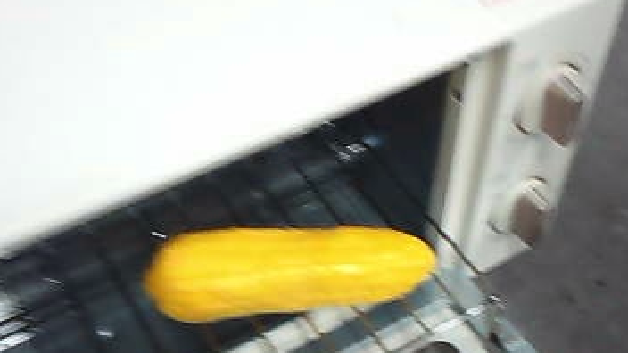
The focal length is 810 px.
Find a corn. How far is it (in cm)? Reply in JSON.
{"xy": [206, 275], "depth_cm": 34.8}
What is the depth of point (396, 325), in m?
0.44
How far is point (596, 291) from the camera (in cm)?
49.6
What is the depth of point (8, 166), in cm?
28.0
